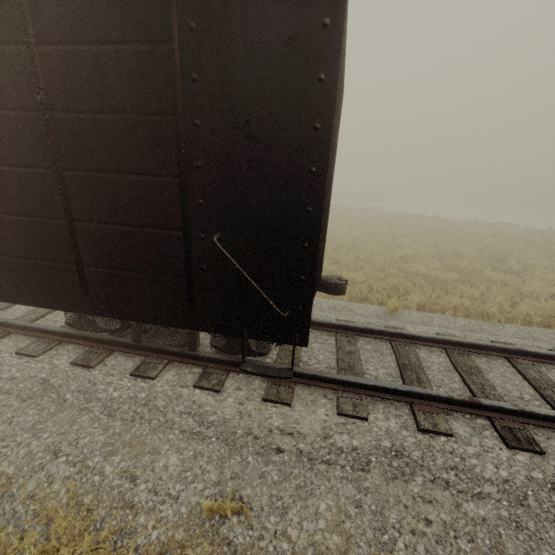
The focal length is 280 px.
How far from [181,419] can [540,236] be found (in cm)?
2228

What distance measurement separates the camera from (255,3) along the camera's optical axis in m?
2.06

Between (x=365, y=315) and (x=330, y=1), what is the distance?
5603mm

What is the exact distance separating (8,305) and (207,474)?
221 inches

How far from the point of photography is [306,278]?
108 inches

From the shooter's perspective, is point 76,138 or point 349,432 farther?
point 349,432

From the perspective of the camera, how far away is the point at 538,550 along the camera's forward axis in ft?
8.21

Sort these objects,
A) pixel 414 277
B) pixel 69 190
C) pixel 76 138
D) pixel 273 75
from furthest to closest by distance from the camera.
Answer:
1. pixel 414 277
2. pixel 69 190
3. pixel 76 138
4. pixel 273 75

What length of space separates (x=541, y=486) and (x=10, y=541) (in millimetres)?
5175

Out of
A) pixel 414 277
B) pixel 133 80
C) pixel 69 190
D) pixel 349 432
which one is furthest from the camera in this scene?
pixel 414 277

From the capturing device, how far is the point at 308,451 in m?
3.22

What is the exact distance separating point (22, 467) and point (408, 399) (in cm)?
459

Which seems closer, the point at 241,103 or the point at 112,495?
the point at 241,103

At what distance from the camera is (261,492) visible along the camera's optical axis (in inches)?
111

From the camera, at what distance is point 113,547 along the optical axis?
8.15ft

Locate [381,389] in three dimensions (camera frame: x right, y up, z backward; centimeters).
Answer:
(146, -157, -387)

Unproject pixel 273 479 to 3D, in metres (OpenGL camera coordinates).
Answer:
(-0.04, -2.15, -2.95)

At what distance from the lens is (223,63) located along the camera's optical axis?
7.32ft

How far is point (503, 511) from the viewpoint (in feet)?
9.15

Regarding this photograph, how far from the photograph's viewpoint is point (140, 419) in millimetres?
3529

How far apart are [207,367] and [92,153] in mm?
3085

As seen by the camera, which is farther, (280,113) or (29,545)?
(29,545)
